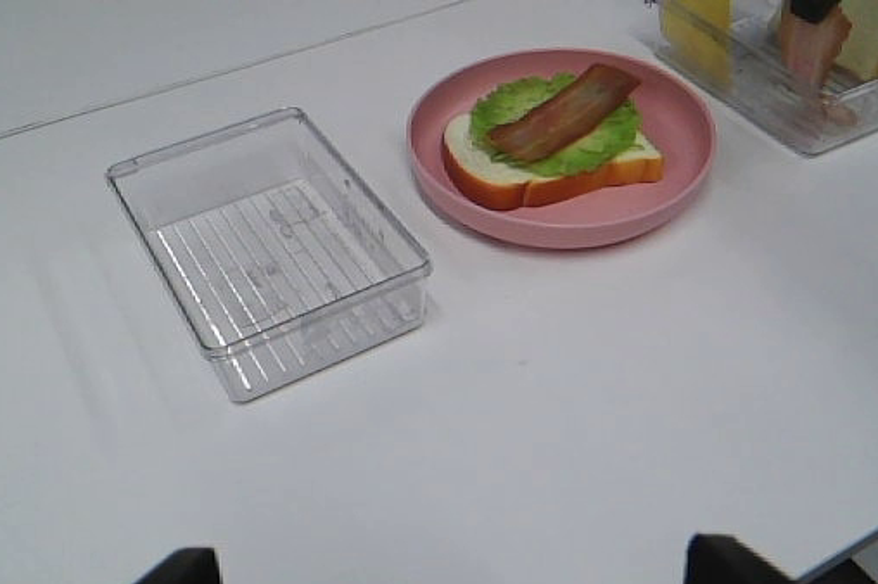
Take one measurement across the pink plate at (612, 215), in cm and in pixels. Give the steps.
Actual size: about 20.5 cm
Edge pixels: (410, 148), (714, 148)
Size in the image = 714 - 410 = 304 px
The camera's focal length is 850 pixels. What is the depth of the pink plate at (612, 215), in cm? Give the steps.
Depth = focal length * actual size / size in the image = 850 * 20.5 / 304 = 57.3 cm
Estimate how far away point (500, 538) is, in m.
0.410
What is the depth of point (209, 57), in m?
0.720
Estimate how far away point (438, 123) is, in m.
0.621
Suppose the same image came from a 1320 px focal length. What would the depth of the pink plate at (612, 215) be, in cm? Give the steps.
Depth = focal length * actual size / size in the image = 1320 * 20.5 / 304 = 89.0 cm
